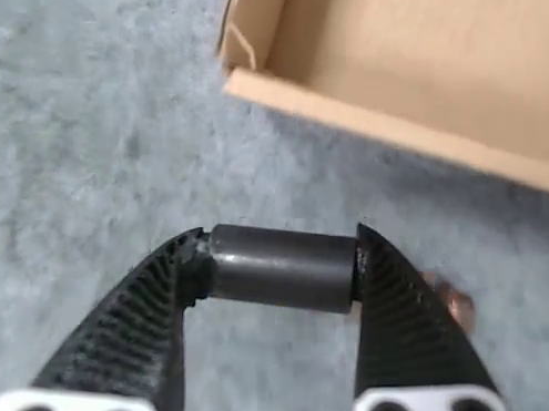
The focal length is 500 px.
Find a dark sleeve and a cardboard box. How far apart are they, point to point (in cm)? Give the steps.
Dark sleeve: at (276, 269), depth ≈ 11.3 cm
Cardboard box: at (470, 40), depth ≈ 14.1 cm
Gap in the image plane ≈ 8.0 cm
Depth gap = 14.1 - 11.3 = 2.8 cm
Straight-line distance = √(gap in the image plane² + depth gap²) = √(8.0² + 2.8²) = 8.5 cm
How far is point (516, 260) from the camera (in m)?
0.14
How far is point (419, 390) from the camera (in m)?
0.08
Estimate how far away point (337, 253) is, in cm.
11.4
